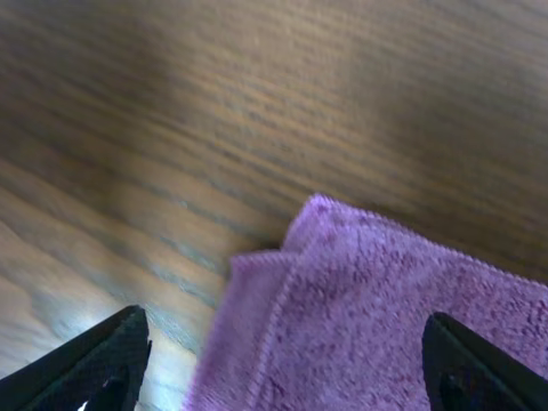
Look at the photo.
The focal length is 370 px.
Q1. What depth does the camera see pixel [335, 260] at, in centimetres?
A1. Roughly 10.7 cm.

Q2. What depth does the camera see pixel [432, 206] at, in centimetres?
A2. Roughly 15.3 cm.

Q3. What depth does the camera see pixel [409, 33] at, in centimetres?
A3. Roughly 16.8 cm.

Q4. What depth does the camera see pixel [238, 59] at, in centimetres?
A4. Roughly 16.0 cm.

Q5. What depth does the camera see pixel [190, 309] at, in centimetres?
A5. Roughly 13.9 cm.

Q6. What depth does the camera see pixel [130, 19] at, in centimetres?
A6. Roughly 16.0 cm.

Q7. Please give distance of pixel [409, 33] from pixel [432, 206]. I need it in centimetres.
A7. Roughly 8.1 cm.

